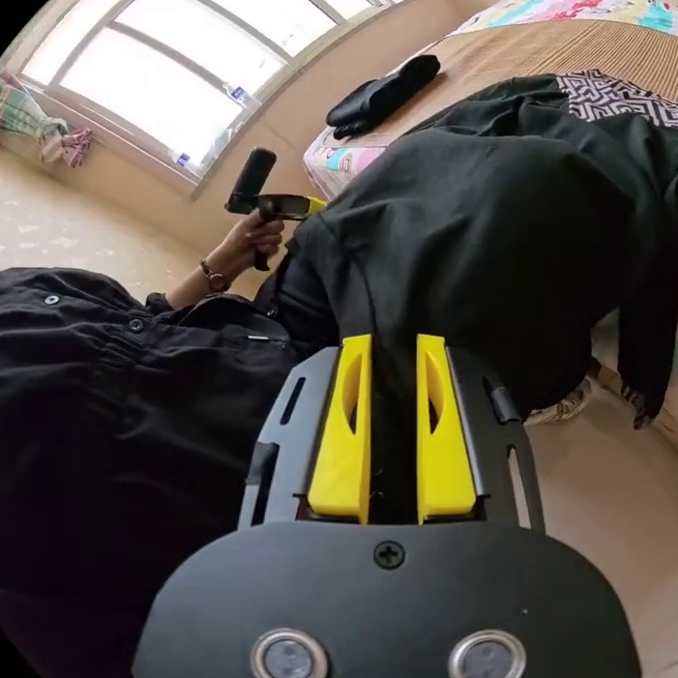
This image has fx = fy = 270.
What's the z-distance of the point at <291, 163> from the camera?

1448 mm

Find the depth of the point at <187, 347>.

251 mm

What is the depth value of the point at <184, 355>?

240 mm

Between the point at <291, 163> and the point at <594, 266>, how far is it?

1714 mm

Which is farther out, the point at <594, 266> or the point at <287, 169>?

the point at <287, 169>

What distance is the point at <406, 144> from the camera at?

276 mm

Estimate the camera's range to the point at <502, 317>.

163 mm

